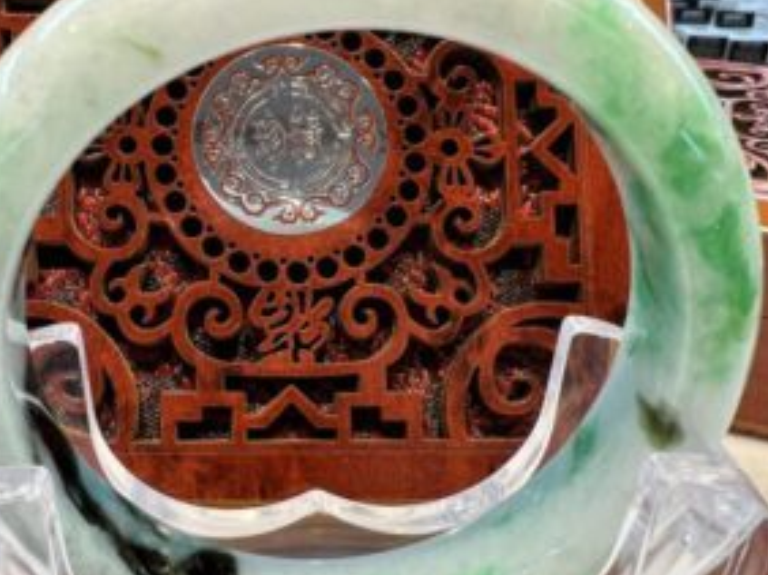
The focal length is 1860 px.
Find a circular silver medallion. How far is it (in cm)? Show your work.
Pixel: (290, 140)
Endpoints: (197, 113), (385, 164)
Size in the image = √((385 − 197)² + (164 − 113)²) = 195 px
Physical size ≈ 2.2 cm
Depth = focal length × physical size ÷ size in the image = 1860 × 2.2 ÷ 195 = 21.0 cm
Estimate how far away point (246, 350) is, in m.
0.22
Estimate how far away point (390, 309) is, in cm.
21.6
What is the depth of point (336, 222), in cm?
21.4
